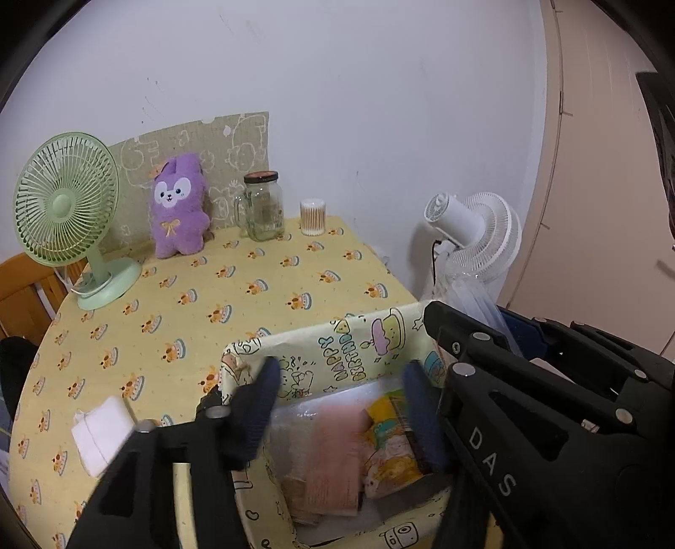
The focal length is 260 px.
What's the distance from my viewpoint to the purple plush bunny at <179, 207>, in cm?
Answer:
43.2 centimetres
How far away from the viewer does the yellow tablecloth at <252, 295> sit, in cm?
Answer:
37.9 centimetres
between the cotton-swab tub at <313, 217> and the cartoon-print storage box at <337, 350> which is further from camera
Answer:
the cotton-swab tub
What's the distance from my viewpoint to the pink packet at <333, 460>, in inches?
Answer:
6.8 inches
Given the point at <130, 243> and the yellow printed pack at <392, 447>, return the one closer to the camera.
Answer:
the yellow printed pack at <392, 447>
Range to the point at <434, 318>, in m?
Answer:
0.125 metres
